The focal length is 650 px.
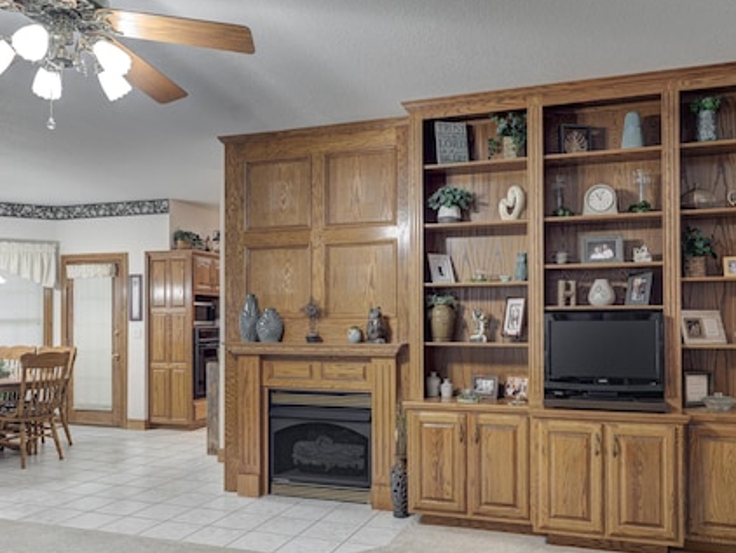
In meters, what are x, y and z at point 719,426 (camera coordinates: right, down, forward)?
(1.93, 0.83, 3.47)

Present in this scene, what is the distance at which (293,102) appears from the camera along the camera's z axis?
4281mm

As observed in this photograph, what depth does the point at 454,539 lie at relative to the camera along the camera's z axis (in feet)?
12.6

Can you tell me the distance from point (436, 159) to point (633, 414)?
2.04 meters

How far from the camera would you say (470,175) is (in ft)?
14.7

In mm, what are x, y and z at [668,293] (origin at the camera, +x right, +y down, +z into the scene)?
(1757, 104, 3714)

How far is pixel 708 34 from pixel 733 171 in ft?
3.27

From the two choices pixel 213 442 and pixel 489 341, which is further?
pixel 213 442

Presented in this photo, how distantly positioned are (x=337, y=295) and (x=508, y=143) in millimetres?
1636

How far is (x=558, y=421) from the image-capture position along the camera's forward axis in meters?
3.69

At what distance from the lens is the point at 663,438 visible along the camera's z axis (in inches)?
136

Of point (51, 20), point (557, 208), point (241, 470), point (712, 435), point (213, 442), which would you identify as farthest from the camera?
point (213, 442)

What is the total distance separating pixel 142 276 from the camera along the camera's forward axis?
7.97m

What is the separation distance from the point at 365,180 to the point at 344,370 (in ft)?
4.55

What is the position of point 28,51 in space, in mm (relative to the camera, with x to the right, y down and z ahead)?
(-1186, -786, 2335)

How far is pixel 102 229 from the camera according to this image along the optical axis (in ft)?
27.1

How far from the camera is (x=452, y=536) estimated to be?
3893 millimetres

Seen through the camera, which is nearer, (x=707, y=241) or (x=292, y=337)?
(x=707, y=241)

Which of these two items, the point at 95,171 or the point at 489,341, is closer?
the point at 489,341

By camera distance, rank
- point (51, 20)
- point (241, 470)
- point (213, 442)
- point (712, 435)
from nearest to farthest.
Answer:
1. point (51, 20)
2. point (712, 435)
3. point (241, 470)
4. point (213, 442)

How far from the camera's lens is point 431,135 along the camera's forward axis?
4.45m

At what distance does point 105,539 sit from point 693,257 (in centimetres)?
388

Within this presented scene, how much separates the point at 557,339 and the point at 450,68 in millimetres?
1698
